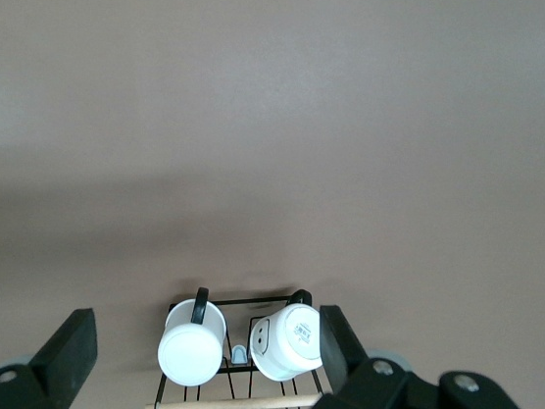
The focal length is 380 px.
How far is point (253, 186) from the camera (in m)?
0.625
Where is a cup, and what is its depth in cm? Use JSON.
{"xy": [190, 344], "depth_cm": 51.1}
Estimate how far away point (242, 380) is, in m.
0.643
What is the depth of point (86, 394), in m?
0.680
